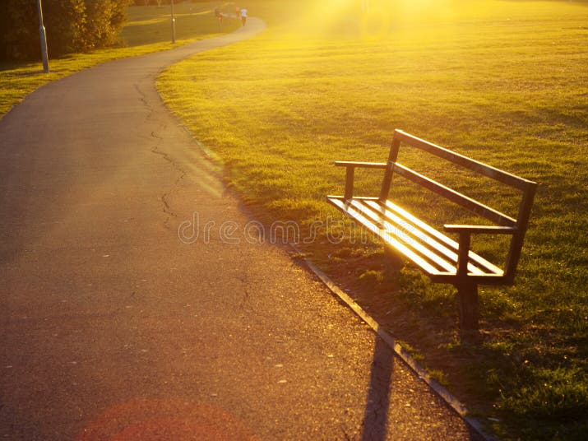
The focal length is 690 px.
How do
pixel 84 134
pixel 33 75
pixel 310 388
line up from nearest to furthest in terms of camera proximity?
pixel 310 388 < pixel 84 134 < pixel 33 75

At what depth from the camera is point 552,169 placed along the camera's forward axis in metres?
9.48

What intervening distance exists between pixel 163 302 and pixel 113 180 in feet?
15.2

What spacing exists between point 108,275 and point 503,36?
3810cm

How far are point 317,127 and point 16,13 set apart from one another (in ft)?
75.3

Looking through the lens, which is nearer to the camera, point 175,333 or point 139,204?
point 175,333

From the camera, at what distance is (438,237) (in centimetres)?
558

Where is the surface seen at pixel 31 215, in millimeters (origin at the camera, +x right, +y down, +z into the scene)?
(-3066, -53, 8090)

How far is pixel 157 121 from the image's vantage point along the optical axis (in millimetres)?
14933

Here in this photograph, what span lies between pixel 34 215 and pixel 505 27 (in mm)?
45842

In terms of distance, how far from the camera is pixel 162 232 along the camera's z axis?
7333 millimetres

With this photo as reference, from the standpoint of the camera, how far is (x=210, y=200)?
337 inches

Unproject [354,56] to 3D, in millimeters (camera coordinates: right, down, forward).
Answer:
(2810, -7679, 32220)

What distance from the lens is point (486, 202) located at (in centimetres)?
812

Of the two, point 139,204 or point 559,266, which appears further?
point 139,204

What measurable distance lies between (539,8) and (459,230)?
7453 cm

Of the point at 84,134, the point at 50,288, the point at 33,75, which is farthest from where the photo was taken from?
the point at 33,75

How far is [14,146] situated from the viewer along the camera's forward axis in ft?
40.9

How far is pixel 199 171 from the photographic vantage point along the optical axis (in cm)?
1016

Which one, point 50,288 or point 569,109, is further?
point 569,109

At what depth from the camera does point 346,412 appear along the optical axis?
3.85 meters

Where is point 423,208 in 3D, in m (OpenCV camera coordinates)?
(1.51, -0.14, 8.00)

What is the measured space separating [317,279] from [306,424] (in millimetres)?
2280
